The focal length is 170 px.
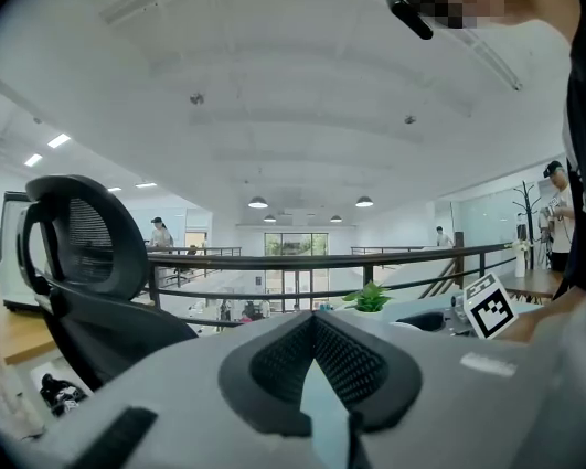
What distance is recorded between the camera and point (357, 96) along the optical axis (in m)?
2.341

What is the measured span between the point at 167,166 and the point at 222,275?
12.899 ft

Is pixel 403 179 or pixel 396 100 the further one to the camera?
pixel 403 179

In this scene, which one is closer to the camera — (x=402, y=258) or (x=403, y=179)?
(x=402, y=258)

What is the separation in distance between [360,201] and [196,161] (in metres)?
4.505

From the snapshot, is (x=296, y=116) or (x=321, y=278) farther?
(x=321, y=278)

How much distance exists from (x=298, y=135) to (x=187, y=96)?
2.475m

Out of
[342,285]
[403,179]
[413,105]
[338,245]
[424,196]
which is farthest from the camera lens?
[342,285]

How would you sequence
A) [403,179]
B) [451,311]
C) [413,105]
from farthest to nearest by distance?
[403,179], [413,105], [451,311]

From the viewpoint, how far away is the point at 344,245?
619.8 centimetres

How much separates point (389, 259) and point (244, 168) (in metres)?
5.147

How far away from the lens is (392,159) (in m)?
4.124

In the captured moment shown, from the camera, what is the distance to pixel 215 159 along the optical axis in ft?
14.730

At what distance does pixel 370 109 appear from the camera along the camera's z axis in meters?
2.604

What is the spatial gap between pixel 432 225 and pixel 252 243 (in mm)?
6226

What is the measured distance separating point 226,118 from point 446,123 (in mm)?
4748

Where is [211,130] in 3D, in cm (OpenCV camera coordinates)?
(-191.8, -235.7, 331.0)

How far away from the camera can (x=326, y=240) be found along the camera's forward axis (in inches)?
249.86

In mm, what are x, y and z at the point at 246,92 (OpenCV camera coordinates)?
(-871, -2491, 2377)

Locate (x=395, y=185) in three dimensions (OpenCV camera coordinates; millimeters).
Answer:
(3286, -1576, 4678)

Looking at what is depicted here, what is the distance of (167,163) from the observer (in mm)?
2776

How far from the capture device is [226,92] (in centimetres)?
232.6

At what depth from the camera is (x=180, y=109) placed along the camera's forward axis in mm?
2491
